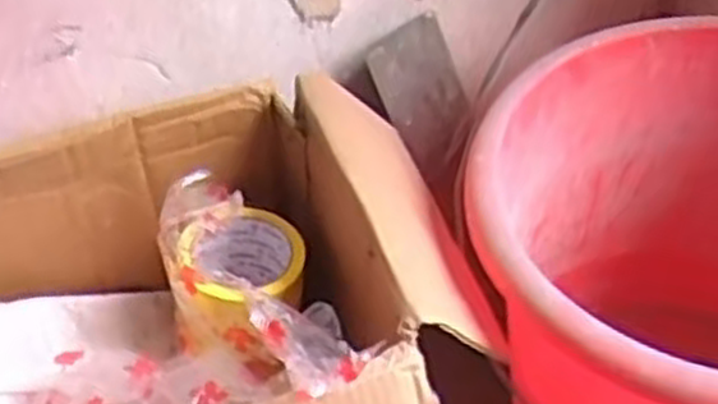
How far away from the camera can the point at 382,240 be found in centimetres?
64.6

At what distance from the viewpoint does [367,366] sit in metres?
0.581

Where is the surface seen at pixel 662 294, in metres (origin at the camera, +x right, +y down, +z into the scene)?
(0.307, 0.093, 1.014)

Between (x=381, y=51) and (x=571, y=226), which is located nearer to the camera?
(x=381, y=51)

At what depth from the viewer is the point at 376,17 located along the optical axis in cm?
84.8

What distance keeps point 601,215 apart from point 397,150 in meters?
0.263

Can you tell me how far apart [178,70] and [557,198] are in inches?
14.18

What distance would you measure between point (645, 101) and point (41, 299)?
532 mm

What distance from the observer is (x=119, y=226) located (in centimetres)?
80.7

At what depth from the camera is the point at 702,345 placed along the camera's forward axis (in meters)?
1.027

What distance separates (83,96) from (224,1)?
0.135 meters

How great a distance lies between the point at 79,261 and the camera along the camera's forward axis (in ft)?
2.685

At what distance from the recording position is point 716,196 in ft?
3.022

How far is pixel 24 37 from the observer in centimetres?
72.4

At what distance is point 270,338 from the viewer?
584 mm

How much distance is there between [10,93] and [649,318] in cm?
66.5

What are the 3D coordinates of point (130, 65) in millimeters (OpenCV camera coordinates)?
(-182, -109, 777)

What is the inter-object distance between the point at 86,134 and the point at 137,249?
13.7cm

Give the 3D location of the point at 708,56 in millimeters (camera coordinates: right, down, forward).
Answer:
(285, -119, 813)
